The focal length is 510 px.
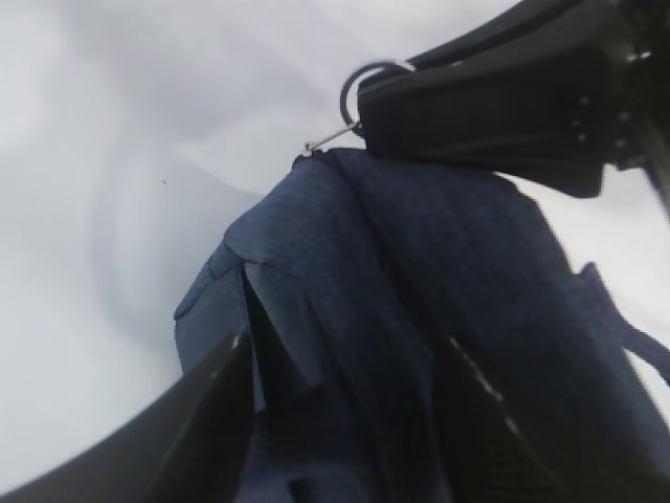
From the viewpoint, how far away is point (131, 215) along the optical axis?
277 millimetres

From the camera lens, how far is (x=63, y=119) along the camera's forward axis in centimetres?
27.8

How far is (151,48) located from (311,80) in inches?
3.63

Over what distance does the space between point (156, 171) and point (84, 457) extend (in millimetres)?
231

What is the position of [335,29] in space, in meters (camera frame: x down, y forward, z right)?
(-0.128, 0.324, 0.000)

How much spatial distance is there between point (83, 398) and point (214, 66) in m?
0.19

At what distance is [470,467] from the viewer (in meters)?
0.09

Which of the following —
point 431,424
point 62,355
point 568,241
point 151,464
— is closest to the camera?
point 151,464

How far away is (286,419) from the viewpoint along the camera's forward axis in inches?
4.47

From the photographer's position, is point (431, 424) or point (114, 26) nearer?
point (431, 424)

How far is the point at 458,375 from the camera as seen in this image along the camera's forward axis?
10.0 centimetres

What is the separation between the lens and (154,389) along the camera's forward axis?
10.42 inches

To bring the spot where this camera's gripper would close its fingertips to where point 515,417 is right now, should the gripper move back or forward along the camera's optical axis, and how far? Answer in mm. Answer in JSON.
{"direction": "back", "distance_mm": 39}

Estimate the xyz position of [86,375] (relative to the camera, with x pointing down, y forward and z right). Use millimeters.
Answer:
(71, 261, -125)

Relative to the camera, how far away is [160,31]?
0.966 ft

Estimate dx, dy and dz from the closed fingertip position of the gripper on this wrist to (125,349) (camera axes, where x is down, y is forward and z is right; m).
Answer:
(0.027, 0.146, -0.110)

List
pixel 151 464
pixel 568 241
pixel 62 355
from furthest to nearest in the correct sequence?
pixel 568 241, pixel 62 355, pixel 151 464

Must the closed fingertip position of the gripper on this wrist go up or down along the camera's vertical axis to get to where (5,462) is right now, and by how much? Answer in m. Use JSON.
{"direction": "down", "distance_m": 0.076}

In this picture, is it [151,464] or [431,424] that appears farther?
[431,424]

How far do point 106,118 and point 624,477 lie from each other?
287mm

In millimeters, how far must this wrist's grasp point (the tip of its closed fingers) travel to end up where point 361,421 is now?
14

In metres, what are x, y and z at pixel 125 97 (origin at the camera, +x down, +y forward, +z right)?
(-0.075, 0.287, -0.116)

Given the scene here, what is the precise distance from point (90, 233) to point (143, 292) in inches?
1.66

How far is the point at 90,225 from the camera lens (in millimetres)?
273

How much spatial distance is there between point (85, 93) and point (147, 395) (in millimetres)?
164

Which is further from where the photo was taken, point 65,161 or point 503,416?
point 65,161

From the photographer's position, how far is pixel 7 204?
0.870 ft
